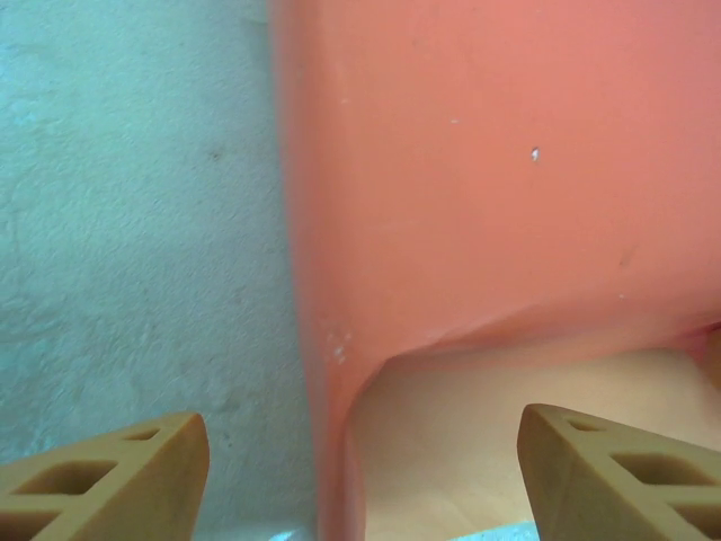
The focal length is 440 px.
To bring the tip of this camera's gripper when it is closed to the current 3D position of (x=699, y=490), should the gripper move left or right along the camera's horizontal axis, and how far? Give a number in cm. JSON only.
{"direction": "right", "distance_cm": 4.6}

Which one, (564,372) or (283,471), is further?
(564,372)

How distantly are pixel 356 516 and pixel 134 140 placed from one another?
135 millimetres

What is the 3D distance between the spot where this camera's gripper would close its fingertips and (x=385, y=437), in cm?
4.5

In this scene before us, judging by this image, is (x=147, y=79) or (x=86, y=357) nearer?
(x=86, y=357)

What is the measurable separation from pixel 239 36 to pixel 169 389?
0.121 meters

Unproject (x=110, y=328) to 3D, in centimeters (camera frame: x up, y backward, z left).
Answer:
(-1.8, -12.7, 7.1)

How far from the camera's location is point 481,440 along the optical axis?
141 mm

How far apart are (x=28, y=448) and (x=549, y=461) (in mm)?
129

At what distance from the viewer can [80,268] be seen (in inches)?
5.05

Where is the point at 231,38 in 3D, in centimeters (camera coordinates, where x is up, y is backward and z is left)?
(8.1, -15.4, 4.4)

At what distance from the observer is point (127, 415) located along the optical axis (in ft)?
0.403

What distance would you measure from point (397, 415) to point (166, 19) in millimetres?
154

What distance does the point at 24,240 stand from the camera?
127mm

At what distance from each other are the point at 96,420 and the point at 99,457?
2.32 inches

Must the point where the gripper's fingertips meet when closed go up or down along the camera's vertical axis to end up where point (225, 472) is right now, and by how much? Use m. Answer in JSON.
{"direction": "down", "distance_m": 0.025}

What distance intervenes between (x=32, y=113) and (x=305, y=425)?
128mm

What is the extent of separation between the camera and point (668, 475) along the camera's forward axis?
2.75 inches

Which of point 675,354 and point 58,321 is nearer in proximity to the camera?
point 58,321

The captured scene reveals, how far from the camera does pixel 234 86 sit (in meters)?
0.151

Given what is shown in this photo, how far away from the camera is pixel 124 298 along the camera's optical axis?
0.129 m

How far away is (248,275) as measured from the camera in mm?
138

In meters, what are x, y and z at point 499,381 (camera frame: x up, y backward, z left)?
(-0.038, -0.146, -0.048)

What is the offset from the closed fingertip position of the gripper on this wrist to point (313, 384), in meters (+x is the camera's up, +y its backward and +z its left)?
(-0.002, -0.041, 0.014)

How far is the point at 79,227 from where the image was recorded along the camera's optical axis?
0.131 metres
